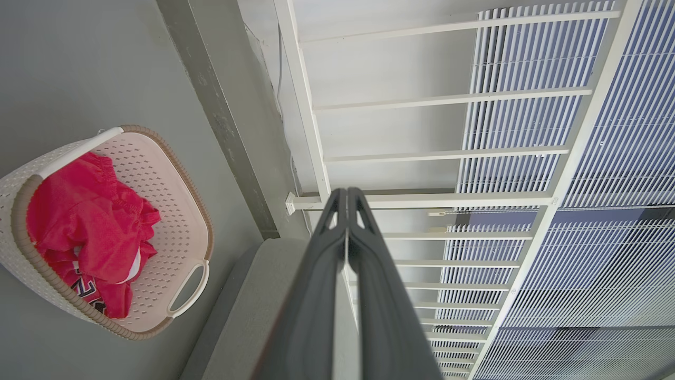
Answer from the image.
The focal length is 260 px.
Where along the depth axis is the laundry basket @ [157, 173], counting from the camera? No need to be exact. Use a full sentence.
Along the camera's viewing axis, the laundry basket @ [157, 173] is 43 cm out.

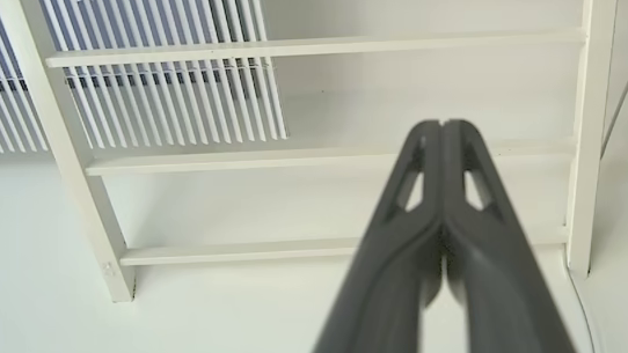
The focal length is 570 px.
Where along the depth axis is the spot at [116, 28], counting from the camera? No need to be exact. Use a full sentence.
Along the camera's viewing axis, the spot at [116, 28] is 94 cm out.

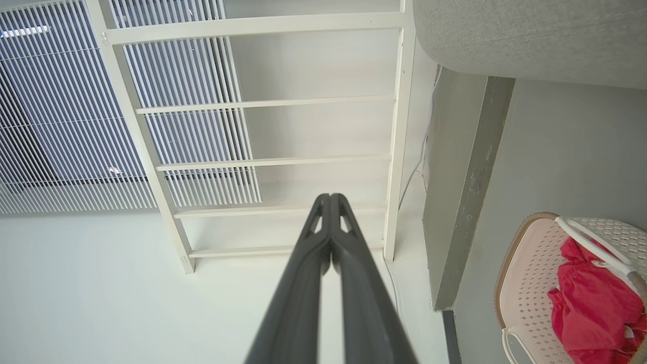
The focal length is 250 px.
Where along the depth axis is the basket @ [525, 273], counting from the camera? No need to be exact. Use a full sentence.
Along the camera's viewing axis, the basket @ [525, 273] is 48 cm out.

